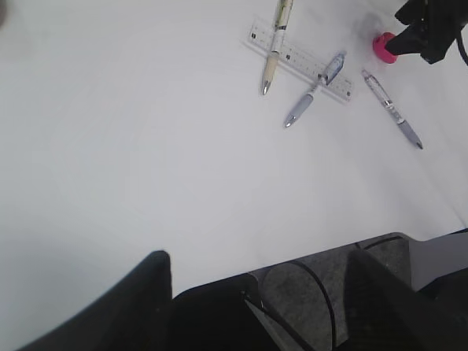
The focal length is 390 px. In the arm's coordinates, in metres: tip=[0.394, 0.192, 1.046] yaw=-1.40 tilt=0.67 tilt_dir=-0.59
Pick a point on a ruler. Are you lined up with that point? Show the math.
Ruler: pixel (303, 63)
Going straight down, the gripper lands at: (112, 233)
Error right in the picture ≈ 0.229 m
Error up in the picture ≈ 0.214 m
Picture right, in the arm's axes = (cos(yaw), sin(yaw)) = (cos(-1.40), sin(-1.40)) = (0.170, -0.985)
Picture up, in the arm's axes = (-sin(yaw), cos(yaw)) = (0.985, 0.170)
Move = error right × picture right + error up × picture up = 0.229 × (0.170, -0.985) + 0.214 × (0.985, 0.170) = (0.250, -0.189) m
Goal = tip + move = (0.394, 0.192) + (0.250, -0.189) = (0.644, 0.003) m
Distance to move = √(0.250² + (-0.189)²) = 0.313 m
Lined up (within 0.02 m)? 0.313 ≥ 0.02, so no
